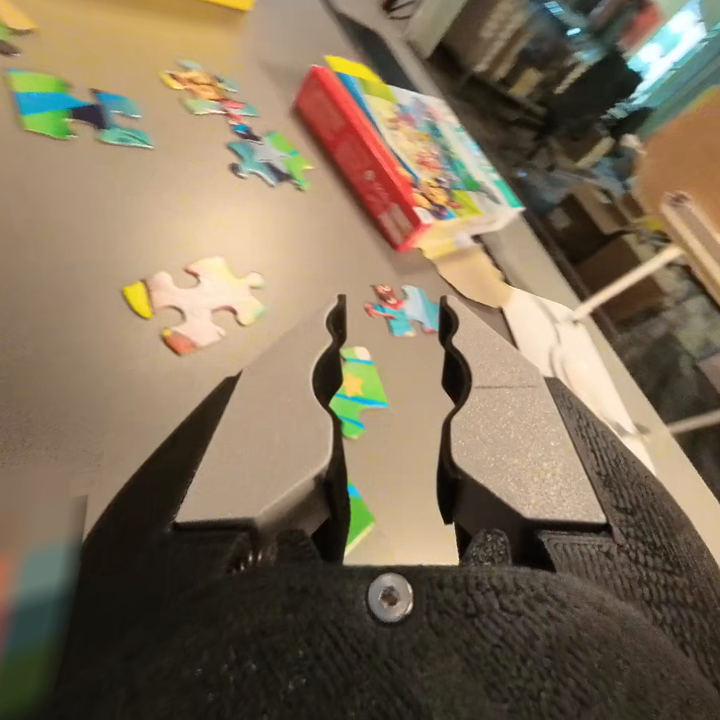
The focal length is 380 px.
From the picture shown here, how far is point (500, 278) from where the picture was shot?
40.0 cm

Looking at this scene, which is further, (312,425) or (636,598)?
(312,425)

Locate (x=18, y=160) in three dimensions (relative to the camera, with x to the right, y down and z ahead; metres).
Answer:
(-0.167, -0.101, 0.200)

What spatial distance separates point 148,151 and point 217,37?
18.8 cm

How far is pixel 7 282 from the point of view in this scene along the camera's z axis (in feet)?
0.574

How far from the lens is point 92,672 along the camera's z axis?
2.10 inches

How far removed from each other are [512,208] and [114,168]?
14.79 inches

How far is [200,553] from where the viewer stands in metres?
0.064

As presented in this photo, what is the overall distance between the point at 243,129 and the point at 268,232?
0.341 ft

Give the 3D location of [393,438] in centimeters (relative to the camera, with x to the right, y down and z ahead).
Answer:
(2.3, 4.7, 23.9)

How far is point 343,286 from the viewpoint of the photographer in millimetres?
277

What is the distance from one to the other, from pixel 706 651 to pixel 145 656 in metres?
0.069

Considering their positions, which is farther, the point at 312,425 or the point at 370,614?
the point at 312,425

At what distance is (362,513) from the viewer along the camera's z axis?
0.208 metres

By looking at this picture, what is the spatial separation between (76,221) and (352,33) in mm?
517

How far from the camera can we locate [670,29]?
4.040m

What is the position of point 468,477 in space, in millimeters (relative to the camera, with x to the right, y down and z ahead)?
(21, 21, 70)

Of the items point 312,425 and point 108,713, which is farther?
point 312,425

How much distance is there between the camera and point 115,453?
0.548 ft

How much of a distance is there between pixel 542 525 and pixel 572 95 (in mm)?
4012

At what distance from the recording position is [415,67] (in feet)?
1.937
